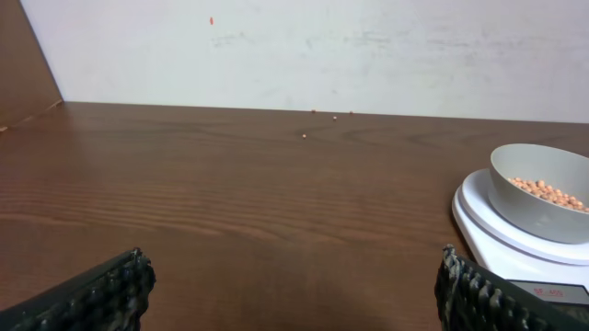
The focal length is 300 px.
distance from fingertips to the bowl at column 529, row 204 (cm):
26
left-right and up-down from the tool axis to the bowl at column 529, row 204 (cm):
20 right and 7 down
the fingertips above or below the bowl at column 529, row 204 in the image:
below
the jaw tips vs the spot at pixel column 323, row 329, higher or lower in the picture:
higher
